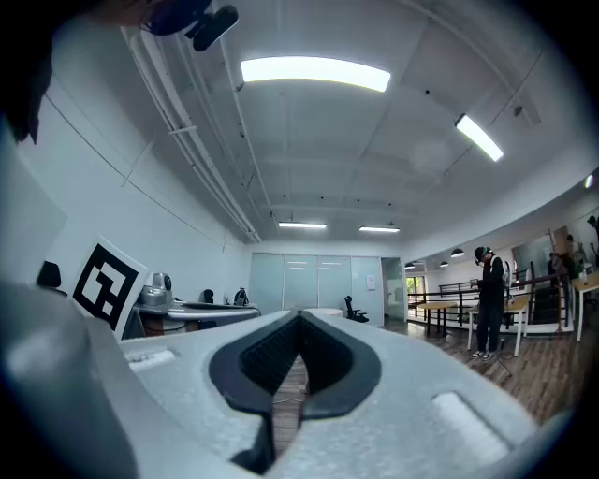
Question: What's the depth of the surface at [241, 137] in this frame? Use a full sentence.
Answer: The camera's distance to the surface at [241, 137] comes out to 6.8 feet.

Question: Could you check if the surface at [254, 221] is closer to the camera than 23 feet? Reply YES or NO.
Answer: YES

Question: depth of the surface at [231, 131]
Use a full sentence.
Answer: As far as I can tell, the surface at [231, 131] is 6.4 feet from the camera.

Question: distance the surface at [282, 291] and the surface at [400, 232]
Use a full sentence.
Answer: From the surface at [282, 291] to the surface at [400, 232] it is 15.8 feet.

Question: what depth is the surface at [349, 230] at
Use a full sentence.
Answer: Along the camera's viewing axis, the surface at [349, 230] is 15.7 feet out.

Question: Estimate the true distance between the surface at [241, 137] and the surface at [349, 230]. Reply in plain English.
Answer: Straight-line distance, the surface at [241, 137] to the surface at [349, 230]: 13.6 feet.

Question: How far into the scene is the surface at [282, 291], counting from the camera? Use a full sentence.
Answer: As far as I can tell, the surface at [282, 291] is 13.2 feet from the camera.

